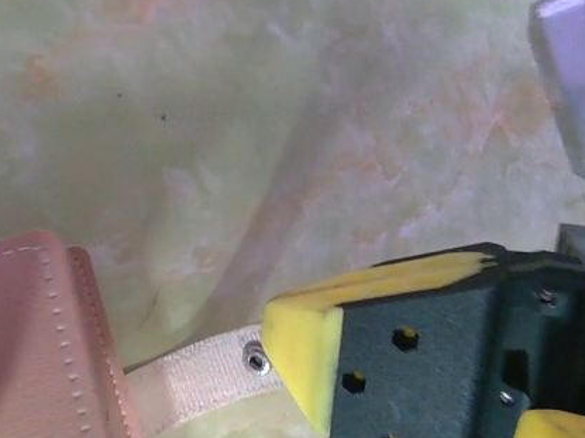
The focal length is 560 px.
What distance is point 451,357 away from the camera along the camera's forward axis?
4.94 inches

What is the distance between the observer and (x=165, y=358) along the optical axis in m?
0.167

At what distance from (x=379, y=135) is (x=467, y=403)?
0.164 metres

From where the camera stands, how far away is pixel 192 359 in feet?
0.551

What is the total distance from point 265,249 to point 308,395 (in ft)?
0.249

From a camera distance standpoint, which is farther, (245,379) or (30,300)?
(245,379)

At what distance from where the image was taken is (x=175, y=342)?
6.89 inches

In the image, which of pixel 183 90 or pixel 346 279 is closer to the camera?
pixel 346 279

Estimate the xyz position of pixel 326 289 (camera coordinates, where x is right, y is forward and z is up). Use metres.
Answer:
(0.009, 0.160, -0.020)

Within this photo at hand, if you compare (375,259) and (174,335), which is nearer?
(174,335)

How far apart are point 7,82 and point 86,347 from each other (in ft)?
0.319

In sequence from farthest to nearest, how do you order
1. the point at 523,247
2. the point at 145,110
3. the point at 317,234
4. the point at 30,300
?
the point at 523,247
the point at 317,234
the point at 145,110
the point at 30,300

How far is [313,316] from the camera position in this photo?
0.138 m

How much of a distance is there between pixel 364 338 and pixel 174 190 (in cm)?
8.6

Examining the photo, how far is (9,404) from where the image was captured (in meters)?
0.091

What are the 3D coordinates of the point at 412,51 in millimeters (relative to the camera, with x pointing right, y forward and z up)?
(62, 301, 88)

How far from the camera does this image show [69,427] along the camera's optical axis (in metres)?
0.092

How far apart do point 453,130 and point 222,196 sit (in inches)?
6.54

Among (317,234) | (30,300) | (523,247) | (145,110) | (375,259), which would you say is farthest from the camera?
(523,247)

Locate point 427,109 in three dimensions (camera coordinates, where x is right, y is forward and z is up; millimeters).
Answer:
(70, 302, 58)

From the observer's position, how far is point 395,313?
0.129 metres

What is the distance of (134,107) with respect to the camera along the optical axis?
181mm

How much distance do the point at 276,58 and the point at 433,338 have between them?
145 millimetres
